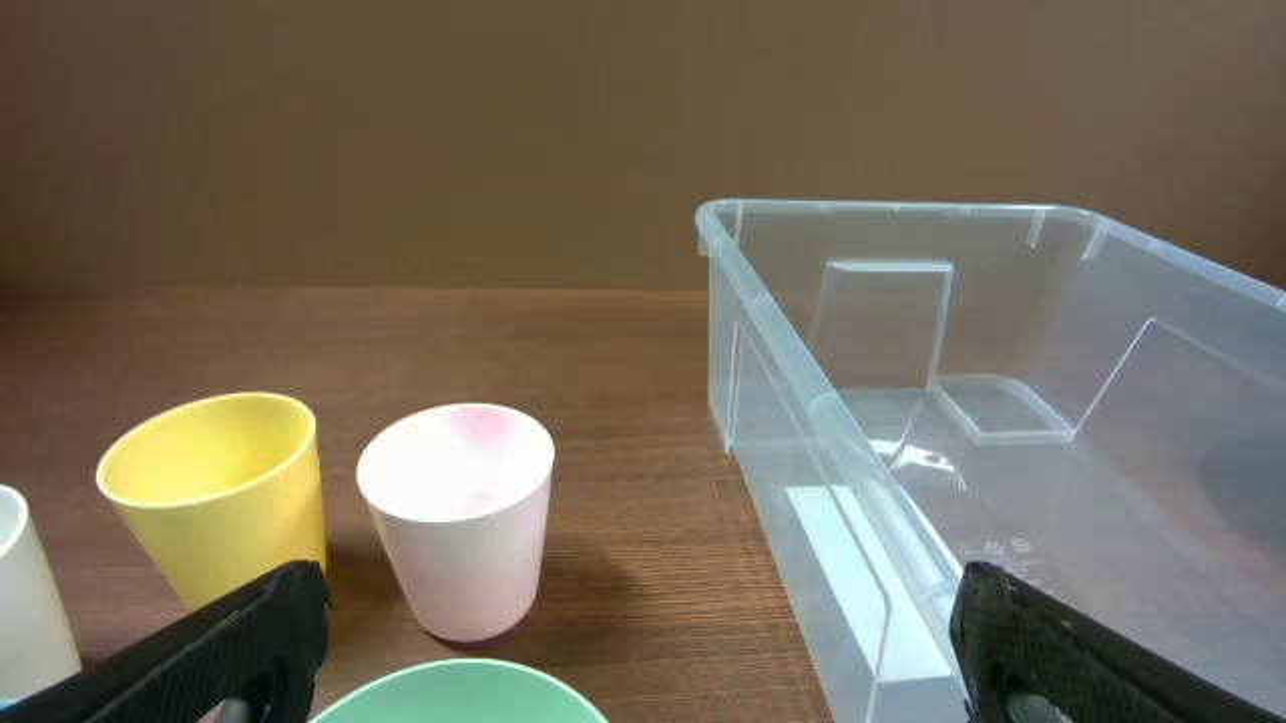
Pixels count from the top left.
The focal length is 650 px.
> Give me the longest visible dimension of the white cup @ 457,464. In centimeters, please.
10.0 centimeters
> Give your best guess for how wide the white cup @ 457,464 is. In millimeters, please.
64 millimeters
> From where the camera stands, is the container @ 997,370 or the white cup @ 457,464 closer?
The white cup
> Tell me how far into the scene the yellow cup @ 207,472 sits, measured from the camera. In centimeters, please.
29.6 centimeters
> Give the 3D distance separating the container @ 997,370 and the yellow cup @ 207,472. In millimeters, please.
509 millimeters
